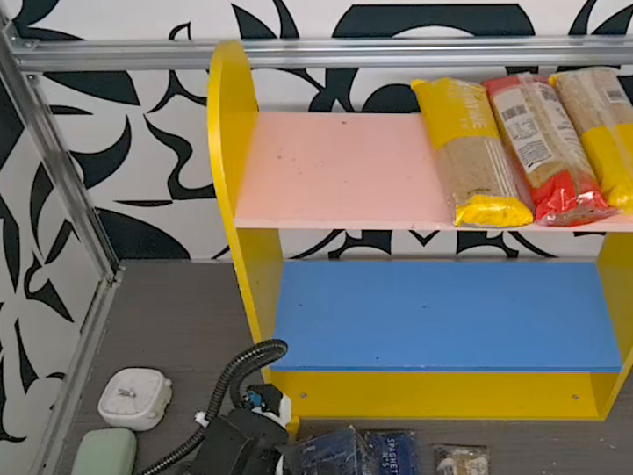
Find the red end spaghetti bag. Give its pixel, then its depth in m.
(549, 151), 0.729 m
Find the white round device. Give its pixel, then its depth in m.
(132, 398), 1.001 m
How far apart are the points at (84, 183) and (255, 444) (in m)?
0.806
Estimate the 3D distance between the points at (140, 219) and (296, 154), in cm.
54.1
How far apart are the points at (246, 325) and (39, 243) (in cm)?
45.2
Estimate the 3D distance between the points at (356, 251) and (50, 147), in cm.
53.3
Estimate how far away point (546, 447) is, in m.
0.998
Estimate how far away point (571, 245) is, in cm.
125.2
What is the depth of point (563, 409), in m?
1.015
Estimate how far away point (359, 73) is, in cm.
99.3
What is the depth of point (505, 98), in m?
0.825
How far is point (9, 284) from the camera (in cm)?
98.3
